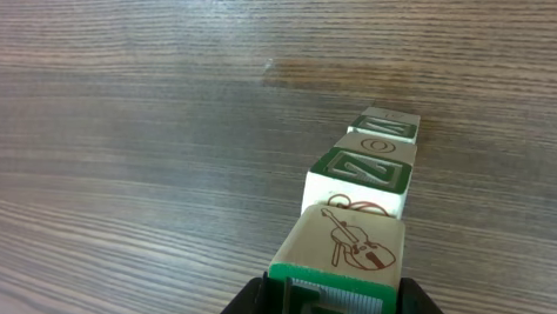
Input: Relative to the hand, does the top cube at pixel [386, 122] fall on the left or right?
Output: Right
Input: How far is the brown violin drawing at pixel [367, 255] displaced sideways from the gripper fingers (mm)?
Output: Right: 8 millimetres
Input: How far must the end effector travel sideways and vertically to aim directly at the green-faced cube at pixel [335, 265] (mm)?
Output: Right: 1 millimetre; up: 11 millimetres
Input: How far must I push the gripper forward so the fingertips line up with the top cube at pixel [386, 122] (mm)?
Output: 108 millimetres
